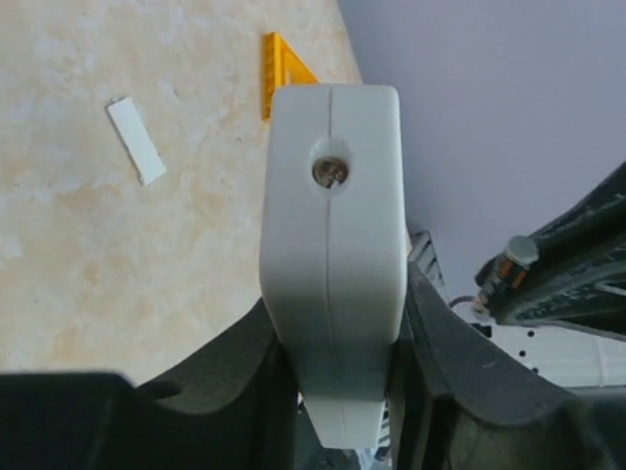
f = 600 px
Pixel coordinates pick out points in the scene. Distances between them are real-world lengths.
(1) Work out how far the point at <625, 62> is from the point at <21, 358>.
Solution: ~719 millimetres
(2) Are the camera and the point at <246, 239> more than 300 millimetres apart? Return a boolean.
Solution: true
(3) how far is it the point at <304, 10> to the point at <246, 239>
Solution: ~317 millimetres
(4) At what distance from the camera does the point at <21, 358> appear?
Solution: ~350 millimetres
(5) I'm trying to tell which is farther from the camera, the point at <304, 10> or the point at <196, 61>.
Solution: the point at <304, 10>
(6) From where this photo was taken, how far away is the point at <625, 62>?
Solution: ~709 millimetres
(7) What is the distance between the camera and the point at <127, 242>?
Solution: ~427 millimetres
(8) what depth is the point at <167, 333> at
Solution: ~446 millimetres
